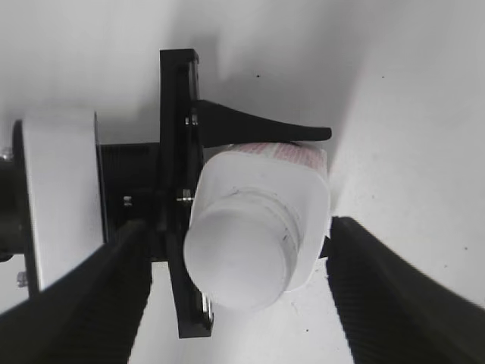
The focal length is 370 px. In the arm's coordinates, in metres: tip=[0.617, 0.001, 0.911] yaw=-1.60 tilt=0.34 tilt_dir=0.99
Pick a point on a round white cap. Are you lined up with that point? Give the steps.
Round white cap: pixel (239, 250)
Spot straight below the gripper: (245, 237)
Error right in the picture ≈ -0.002 m
Error up in the picture ≈ -0.004 m
Picture right, in the arm's axes = (cos(yaw), sin(yaw)) = (cos(-1.60), sin(-1.60)) = (-0.029, -1.000)
Picture up, in the arm's axes = (-sin(yaw), cos(yaw)) = (1.000, -0.029)
Move = error right × picture right + error up × picture up = -0.002 × (-0.029, -1.000) + (-0.004) × (1.000, -0.029) = (-0.004, 0.002) m
New position = tip + move = (0.617, 0.001) + (-0.004, 0.002) = (0.613, 0.003) m
Length of the move = √((-0.004)² + 0.002²) = 0.004 m
Lined up (within 0.02 m)? 0.004 < 0.02, so yes
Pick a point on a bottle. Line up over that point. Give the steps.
Bottle: pixel (260, 219)
Spot straight below the gripper: (245, 237)
Error right in the picture ≈ 0.005 m
Error up in the picture ≈ 0.007 m
Picture right, in the arm's axes = (cos(yaw), sin(yaw)) = (cos(-1.60), sin(-1.60)) = (-0.029, -1.000)
Picture up, in the arm's axes = (-sin(yaw), cos(yaw)) = (1.000, -0.029)
Move = error right × picture right + error up × picture up = 0.005 × (-0.029, -1.000) + 0.007 × (1.000, -0.029) = (0.007, -0.005) m
New position = tip + move = (0.617, 0.001) + (0.007, -0.005) = (0.624, -0.004) m
Length of the move = √(0.007² + (-0.005)²) = 0.009 m
Lined up before moving (within 0.02 m)? 0.009 < 0.02, so yes
